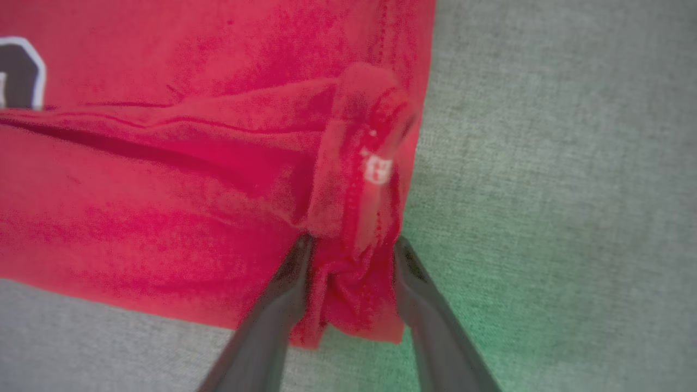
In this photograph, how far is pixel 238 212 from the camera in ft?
0.315

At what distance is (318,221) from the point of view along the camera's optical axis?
3.65 inches

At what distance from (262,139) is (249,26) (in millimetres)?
42

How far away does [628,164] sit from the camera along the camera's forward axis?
90mm

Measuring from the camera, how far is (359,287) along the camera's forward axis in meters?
0.096

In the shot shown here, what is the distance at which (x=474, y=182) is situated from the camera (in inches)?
3.62

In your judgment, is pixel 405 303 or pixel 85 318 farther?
pixel 85 318

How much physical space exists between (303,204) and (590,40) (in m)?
0.118

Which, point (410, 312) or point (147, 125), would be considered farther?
point (147, 125)

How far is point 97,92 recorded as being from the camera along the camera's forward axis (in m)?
0.101

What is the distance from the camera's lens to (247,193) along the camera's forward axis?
95 millimetres

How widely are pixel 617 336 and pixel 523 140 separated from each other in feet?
0.264

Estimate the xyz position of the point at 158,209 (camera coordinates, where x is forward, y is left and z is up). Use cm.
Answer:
(9.9, 7.1, -0.5)

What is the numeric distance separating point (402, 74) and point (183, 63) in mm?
81

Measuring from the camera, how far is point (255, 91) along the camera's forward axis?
0.313ft

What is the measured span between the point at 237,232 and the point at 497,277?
0.095 m

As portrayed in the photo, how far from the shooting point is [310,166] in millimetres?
94

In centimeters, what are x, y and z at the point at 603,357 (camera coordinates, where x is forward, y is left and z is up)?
(9.3, -9.4, -6.0)

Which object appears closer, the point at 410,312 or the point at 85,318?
the point at 410,312

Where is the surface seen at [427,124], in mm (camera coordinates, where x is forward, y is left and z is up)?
(91, -27, 24)

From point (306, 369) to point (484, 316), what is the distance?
68mm
